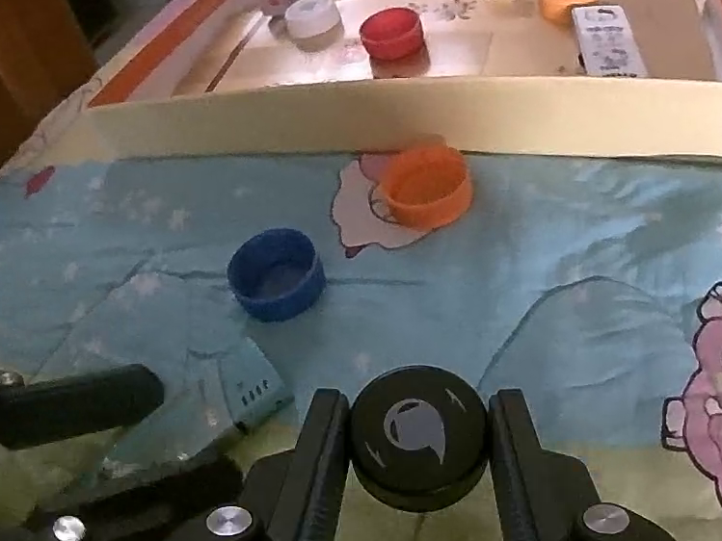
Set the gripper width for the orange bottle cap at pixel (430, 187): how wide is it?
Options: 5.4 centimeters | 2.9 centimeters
2.9 centimeters
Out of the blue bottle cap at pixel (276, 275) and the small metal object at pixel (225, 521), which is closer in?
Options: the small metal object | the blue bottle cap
the small metal object
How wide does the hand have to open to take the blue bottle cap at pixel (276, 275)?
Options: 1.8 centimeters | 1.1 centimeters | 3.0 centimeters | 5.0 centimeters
3.0 centimeters
